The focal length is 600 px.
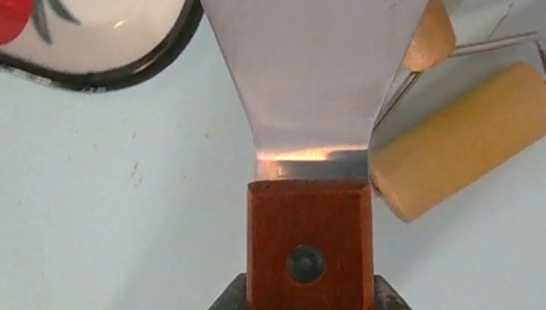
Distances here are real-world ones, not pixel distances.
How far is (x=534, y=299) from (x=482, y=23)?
219 millimetres

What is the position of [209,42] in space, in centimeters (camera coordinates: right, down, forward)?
(-2.7, -4.8, 27.0)

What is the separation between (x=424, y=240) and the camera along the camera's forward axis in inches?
14.09

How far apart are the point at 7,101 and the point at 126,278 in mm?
106

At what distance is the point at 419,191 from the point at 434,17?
0.081 meters

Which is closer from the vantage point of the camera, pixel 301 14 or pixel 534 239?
pixel 301 14

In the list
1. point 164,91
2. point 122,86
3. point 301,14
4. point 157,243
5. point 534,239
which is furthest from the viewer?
point 534,239

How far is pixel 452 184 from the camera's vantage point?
29.2 centimetres

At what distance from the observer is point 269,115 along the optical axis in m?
0.118

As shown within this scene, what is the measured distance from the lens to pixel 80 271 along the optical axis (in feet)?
0.995

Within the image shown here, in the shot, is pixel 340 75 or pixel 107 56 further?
pixel 107 56

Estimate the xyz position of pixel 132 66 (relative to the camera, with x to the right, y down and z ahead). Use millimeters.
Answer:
(-56, -35, 251)

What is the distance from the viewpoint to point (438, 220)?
1.161ft

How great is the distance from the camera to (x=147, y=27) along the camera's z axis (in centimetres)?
25.8

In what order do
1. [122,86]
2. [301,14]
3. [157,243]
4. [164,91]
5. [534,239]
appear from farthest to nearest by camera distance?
[534,239]
[157,243]
[164,91]
[122,86]
[301,14]

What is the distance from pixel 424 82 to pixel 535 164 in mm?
104

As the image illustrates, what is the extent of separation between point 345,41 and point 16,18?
0.572 feet

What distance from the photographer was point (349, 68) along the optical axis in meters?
0.111

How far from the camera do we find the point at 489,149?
29.0 cm

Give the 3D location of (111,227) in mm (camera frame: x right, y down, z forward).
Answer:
(-78, 36, 297)

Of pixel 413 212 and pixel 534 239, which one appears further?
pixel 534 239

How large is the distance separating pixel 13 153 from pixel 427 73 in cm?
19.8

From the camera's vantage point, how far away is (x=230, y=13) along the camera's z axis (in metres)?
0.106
